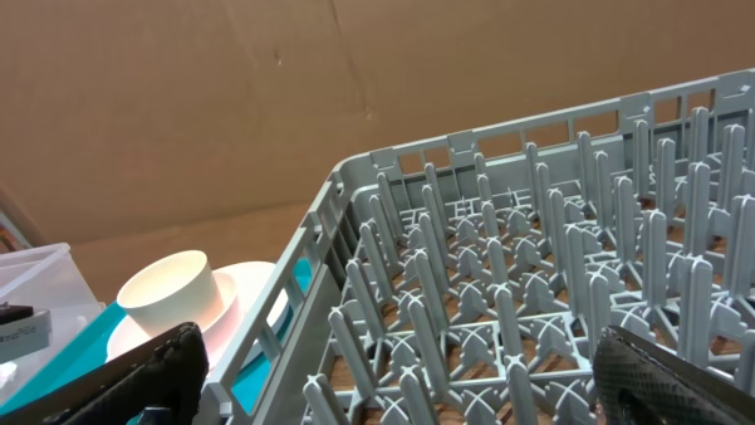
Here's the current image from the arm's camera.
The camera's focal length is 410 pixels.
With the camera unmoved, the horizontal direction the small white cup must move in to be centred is right.
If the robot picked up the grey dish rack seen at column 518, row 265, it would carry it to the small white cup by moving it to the left in the frame.
